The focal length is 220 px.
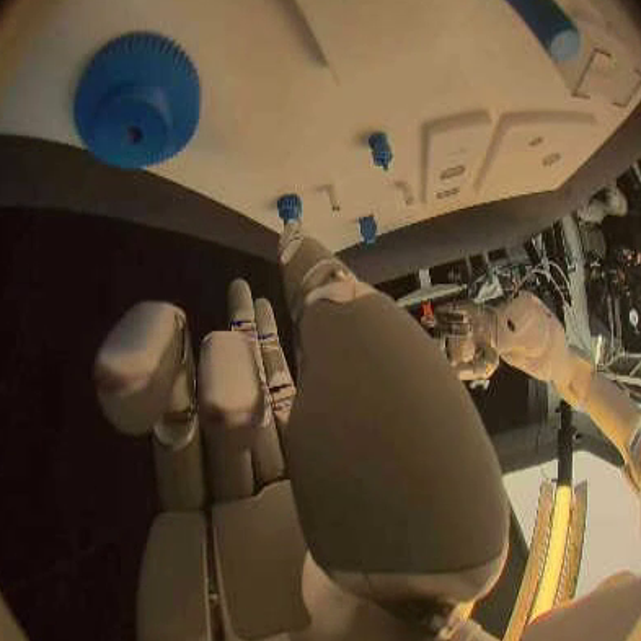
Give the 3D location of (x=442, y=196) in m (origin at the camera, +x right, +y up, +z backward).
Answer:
(0.135, 0.114, -0.210)

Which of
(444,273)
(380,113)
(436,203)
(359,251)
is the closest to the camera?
(380,113)

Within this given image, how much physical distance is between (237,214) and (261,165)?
6.5 centimetres

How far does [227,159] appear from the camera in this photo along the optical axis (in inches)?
4.81

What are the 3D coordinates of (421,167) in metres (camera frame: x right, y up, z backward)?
(0.091, 0.114, -0.171)

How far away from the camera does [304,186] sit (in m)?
0.175

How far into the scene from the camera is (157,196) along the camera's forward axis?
0.128 meters

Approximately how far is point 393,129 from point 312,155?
0.196ft

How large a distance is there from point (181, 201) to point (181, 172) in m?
0.036

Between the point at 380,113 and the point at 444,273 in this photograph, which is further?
the point at 444,273

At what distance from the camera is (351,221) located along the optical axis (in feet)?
0.828

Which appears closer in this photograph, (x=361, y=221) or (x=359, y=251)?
(x=361, y=221)

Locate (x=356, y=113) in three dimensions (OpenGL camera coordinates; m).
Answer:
(0.021, 0.103, -0.113)

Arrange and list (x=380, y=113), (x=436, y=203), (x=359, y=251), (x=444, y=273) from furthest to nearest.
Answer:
(x=444, y=273), (x=359, y=251), (x=436, y=203), (x=380, y=113)

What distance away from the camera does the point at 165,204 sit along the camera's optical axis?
14.0 centimetres

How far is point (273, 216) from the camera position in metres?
0.205

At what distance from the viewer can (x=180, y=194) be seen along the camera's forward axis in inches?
5.46

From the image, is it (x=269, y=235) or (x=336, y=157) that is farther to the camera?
(x=269, y=235)

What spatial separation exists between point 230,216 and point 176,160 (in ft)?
0.274

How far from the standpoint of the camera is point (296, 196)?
0.180m

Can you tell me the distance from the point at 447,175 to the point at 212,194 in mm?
206

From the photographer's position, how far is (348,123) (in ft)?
0.393

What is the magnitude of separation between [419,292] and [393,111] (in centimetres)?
168.1
